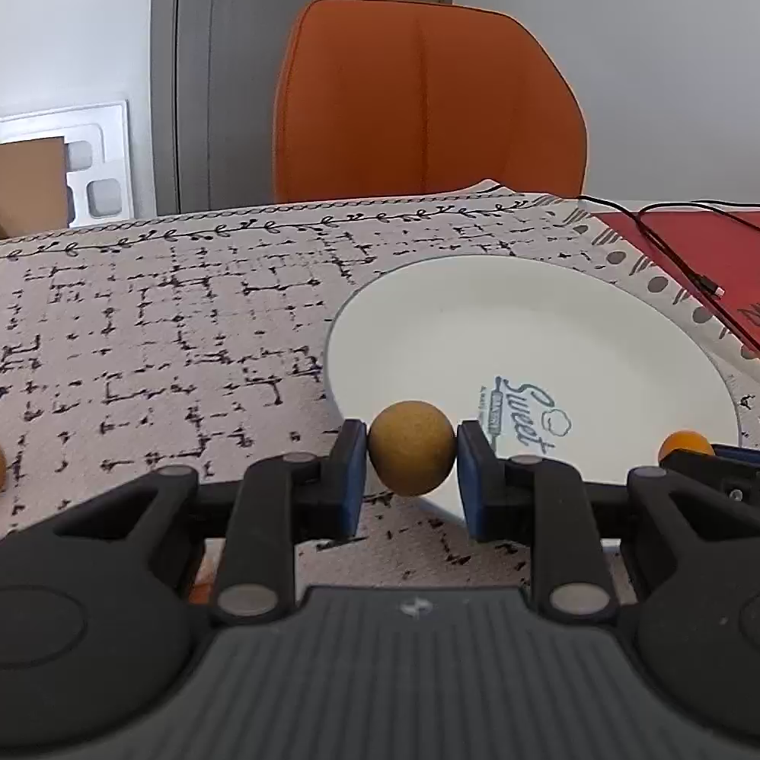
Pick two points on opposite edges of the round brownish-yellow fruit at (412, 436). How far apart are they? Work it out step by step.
Physical size ~ 2.5 cm
Edges: (412, 400), (412, 496)
Apparent size = 496 - 400 = 96 px
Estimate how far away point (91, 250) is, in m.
0.361
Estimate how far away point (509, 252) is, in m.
0.420
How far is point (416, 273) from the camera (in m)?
0.322
